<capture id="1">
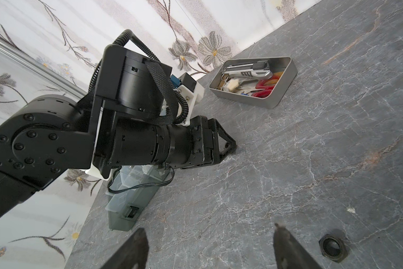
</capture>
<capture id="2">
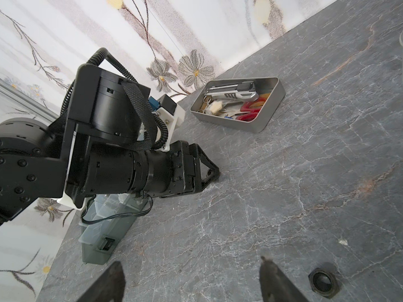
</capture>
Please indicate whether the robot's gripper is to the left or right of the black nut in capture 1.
left
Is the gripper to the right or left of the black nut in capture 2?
left
